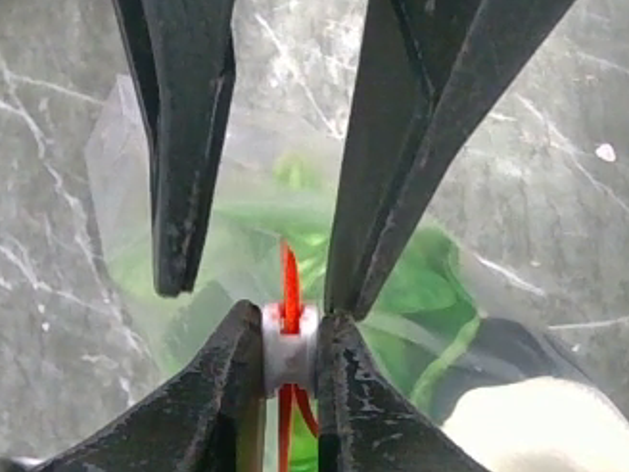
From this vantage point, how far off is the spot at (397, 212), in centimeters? 13.8 centimeters.
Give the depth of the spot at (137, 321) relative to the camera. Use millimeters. 434 millimeters.
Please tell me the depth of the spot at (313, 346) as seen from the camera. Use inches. 4.7 inches.
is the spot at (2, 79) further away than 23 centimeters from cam Yes.
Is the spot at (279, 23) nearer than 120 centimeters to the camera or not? Yes.
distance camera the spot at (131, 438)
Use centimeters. 8.8 centimeters.
